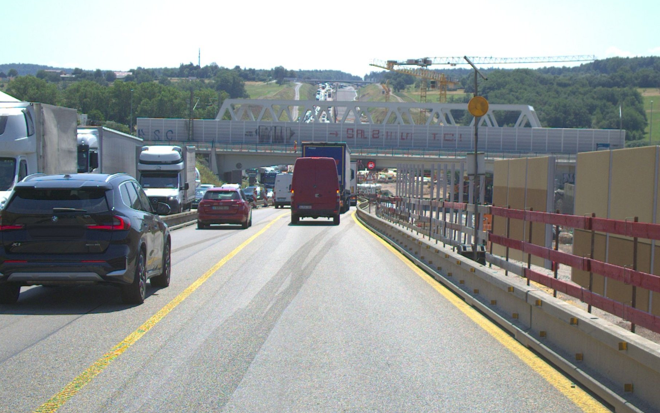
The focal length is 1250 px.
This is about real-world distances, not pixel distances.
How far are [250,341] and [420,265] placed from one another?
1201cm

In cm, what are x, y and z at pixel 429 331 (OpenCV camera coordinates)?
(103, 128, 1298)

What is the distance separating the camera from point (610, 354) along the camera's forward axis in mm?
9140

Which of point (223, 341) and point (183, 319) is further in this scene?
point (183, 319)

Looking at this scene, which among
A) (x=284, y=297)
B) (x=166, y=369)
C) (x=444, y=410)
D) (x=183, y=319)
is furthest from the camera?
(x=284, y=297)

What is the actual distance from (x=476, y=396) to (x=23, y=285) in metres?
6.79

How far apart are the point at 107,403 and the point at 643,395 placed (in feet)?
11.8

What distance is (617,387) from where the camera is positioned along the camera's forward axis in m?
8.82

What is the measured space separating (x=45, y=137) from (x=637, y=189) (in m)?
16.5

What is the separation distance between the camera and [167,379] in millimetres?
9672

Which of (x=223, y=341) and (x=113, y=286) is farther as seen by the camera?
(x=113, y=286)

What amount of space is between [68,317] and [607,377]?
695 centimetres

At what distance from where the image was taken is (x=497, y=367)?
34.5ft

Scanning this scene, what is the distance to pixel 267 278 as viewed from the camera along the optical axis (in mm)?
20023

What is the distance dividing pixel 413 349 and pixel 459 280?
6.94 meters

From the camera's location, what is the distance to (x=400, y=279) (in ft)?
66.3

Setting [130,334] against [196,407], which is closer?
[196,407]

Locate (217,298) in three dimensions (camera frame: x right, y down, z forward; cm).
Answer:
(-149, 120, 1651)

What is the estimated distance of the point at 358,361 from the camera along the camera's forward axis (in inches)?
425

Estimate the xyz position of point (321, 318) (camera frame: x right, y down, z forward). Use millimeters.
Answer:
(-94, 1260, 14196)

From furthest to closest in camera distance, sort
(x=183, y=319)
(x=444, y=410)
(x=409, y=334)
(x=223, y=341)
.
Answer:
(x=183, y=319), (x=409, y=334), (x=223, y=341), (x=444, y=410)

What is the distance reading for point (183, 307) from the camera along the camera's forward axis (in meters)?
15.2

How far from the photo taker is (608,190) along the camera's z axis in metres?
38.1
